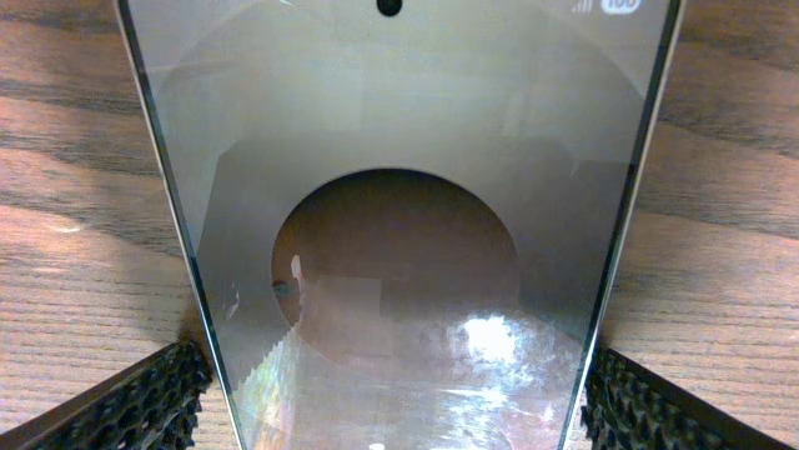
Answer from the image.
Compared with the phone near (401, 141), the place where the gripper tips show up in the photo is lower.
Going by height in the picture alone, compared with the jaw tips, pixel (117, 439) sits lower.
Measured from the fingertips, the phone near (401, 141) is 0.056 metres away.
